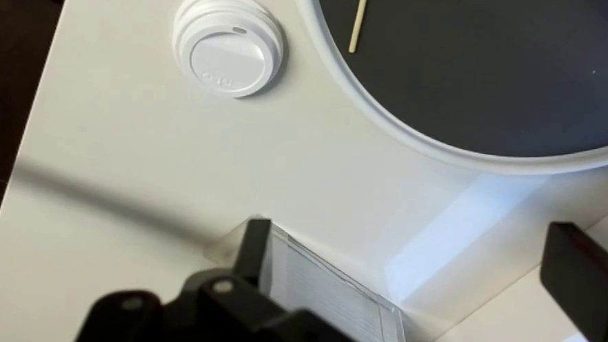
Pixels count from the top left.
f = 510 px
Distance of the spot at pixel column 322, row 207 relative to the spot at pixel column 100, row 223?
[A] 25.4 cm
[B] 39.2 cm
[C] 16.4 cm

[A] 25.4 cm

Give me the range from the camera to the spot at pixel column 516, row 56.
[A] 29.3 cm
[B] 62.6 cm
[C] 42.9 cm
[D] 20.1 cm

[C] 42.9 cm

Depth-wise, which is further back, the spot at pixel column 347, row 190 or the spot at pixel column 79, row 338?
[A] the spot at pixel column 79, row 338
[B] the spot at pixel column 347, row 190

[B] the spot at pixel column 347, row 190

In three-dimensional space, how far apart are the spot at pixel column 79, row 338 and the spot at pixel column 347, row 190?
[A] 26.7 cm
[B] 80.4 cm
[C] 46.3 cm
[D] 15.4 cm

[C] 46.3 cm

